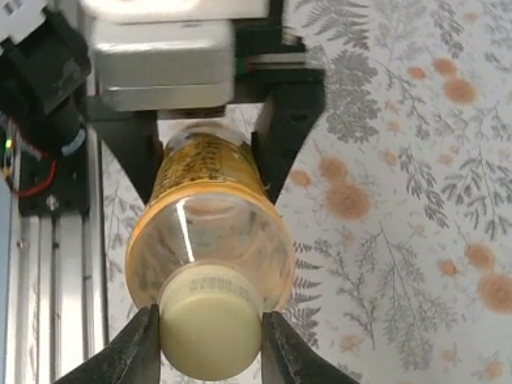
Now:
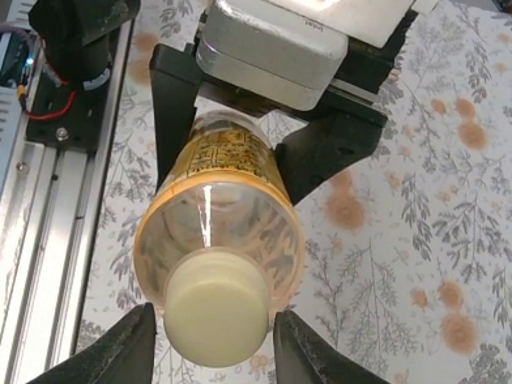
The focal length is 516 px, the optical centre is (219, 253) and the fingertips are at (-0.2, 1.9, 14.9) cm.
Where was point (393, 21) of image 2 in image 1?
out of view
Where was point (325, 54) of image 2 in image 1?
[211, 47]
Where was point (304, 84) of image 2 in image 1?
[210, 81]
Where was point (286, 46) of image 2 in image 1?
[174, 56]
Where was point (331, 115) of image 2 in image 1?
[271, 91]
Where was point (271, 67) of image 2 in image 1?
[171, 80]
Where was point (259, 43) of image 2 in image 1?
[149, 65]
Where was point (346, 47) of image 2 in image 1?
[232, 31]
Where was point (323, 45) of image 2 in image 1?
[206, 39]
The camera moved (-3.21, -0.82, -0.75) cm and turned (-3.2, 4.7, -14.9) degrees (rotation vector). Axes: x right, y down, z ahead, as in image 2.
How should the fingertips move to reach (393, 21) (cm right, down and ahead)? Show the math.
Same point in image 1: out of view, so can't triangulate
Depth by eye ≈ 14.4 cm
Right of the camera = (x - centre x) · depth / focal length = (393 - 219) · 14.4 / 516 = 4.9 cm
Down from the camera = (y - centre y) · depth / focal length = (21 - 253) · 14.4 / 516 = -6.5 cm
From the fingertips = (right, down, depth) - fingertips = (4.9, -6.5, 14.4) - (-0.2, 1.9, 14.9) = (5.1, -8.4, -0.5) cm
Would the fingertips close on that exact spot? no
